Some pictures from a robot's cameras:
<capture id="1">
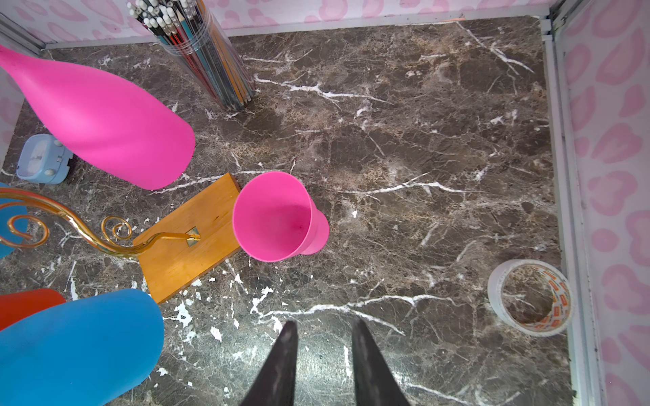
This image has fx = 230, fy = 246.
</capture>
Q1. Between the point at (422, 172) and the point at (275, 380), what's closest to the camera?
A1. point at (275, 380)

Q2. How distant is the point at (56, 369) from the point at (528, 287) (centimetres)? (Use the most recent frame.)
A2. 49.2

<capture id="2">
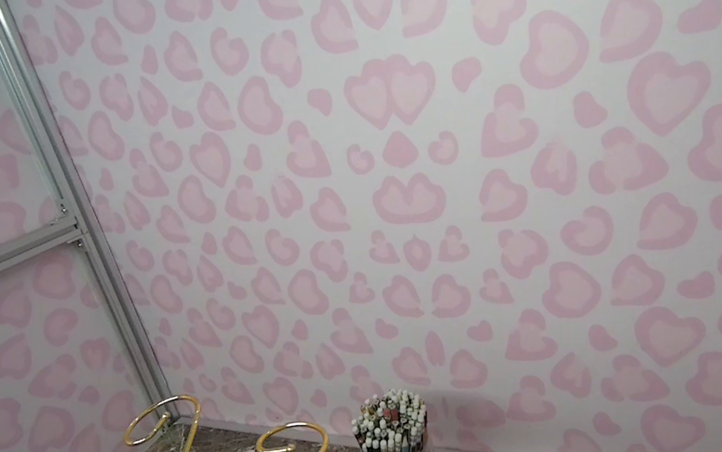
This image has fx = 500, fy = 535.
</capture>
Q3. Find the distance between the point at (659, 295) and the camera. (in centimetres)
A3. 54.3

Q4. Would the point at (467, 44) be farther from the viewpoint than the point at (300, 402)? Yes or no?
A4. No

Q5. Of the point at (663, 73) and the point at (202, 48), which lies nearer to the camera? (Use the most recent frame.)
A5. point at (663, 73)

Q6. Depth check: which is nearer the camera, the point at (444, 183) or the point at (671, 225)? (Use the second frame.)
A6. point at (671, 225)

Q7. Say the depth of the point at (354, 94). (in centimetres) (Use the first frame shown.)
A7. 41.5

